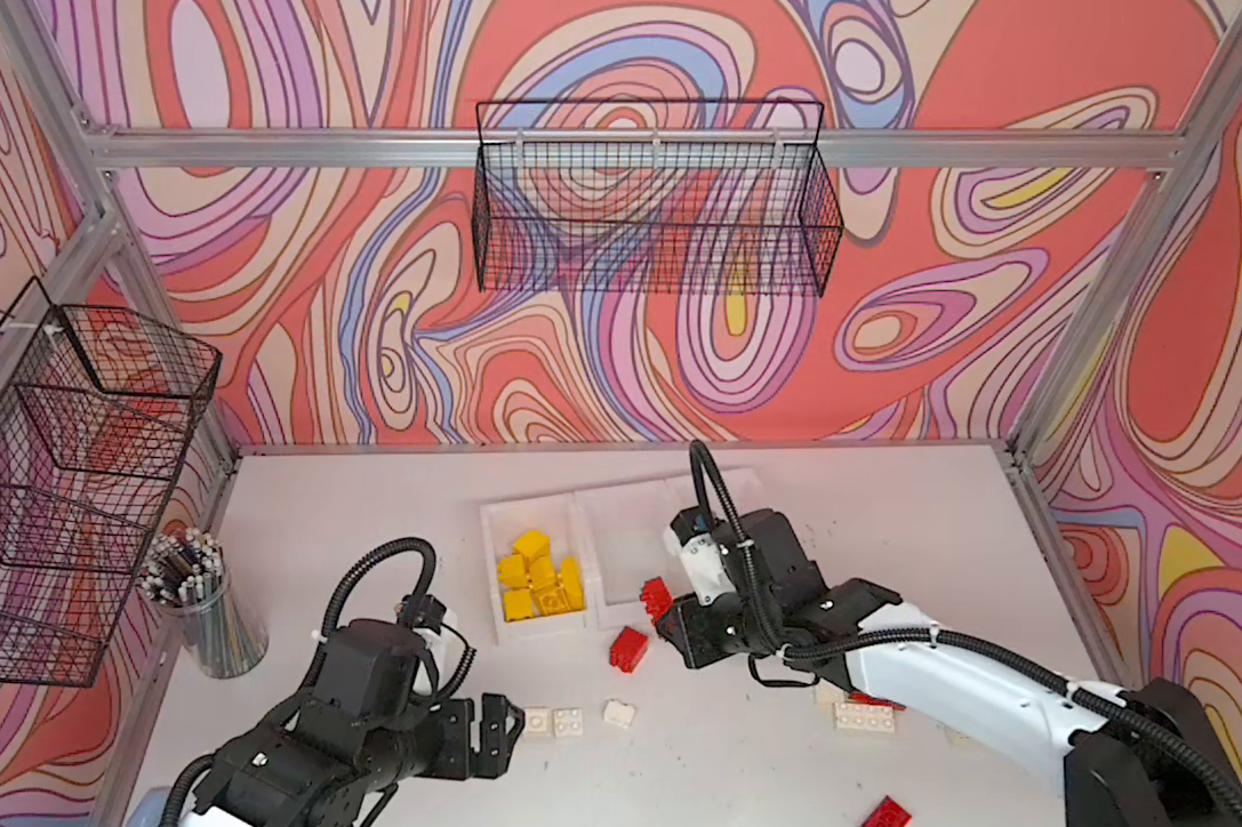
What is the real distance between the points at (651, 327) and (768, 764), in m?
0.593
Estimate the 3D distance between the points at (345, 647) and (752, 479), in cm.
68.0
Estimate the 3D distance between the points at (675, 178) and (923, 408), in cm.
53.7
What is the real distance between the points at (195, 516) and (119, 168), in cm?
47.5
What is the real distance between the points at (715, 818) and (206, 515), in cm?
83.4
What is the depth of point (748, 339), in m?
1.161
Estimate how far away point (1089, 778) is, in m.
0.458
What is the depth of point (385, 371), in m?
1.193
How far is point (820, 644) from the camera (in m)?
0.647
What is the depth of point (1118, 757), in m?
0.460
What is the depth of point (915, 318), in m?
1.139
